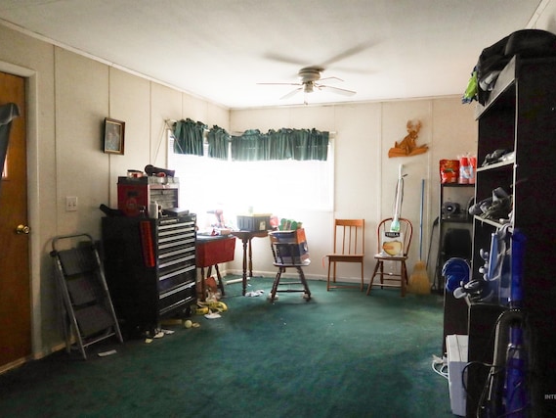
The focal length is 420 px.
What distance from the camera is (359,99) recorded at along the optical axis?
203 inches

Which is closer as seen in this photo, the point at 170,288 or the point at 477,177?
the point at 477,177

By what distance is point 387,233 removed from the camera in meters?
4.95

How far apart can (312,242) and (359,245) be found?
0.62m

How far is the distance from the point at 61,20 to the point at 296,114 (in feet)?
10.8

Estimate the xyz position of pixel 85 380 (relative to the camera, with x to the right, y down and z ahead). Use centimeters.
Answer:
(-123, 110, 268)

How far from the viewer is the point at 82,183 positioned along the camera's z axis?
3422mm

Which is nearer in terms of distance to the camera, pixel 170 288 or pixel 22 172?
pixel 22 172

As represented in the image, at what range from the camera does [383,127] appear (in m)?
5.21

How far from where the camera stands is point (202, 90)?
4788mm

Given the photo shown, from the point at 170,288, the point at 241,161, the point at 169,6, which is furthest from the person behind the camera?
the point at 241,161

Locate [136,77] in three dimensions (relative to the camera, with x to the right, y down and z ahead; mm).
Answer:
(-1361, -1257, 4020)

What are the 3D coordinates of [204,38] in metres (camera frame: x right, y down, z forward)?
(-0.54, -1.26, 3.10)

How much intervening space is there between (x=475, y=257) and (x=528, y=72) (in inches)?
50.2

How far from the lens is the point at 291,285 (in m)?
5.21

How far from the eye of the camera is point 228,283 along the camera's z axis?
5.28 m

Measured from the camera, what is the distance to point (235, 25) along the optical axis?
2.85 m

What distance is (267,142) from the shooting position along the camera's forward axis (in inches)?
221

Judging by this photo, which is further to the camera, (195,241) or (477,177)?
(195,241)

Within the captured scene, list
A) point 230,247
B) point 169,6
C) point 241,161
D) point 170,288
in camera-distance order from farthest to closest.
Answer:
1. point 241,161
2. point 230,247
3. point 170,288
4. point 169,6

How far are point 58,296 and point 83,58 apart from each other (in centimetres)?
190

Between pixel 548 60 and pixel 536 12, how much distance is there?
1167 mm

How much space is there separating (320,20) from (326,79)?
148 centimetres
